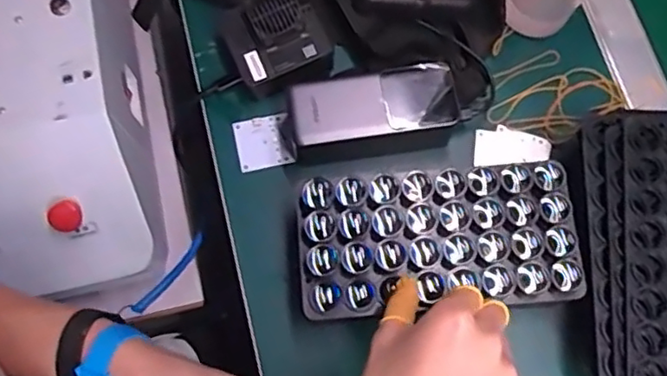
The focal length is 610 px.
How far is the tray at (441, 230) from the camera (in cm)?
43.1
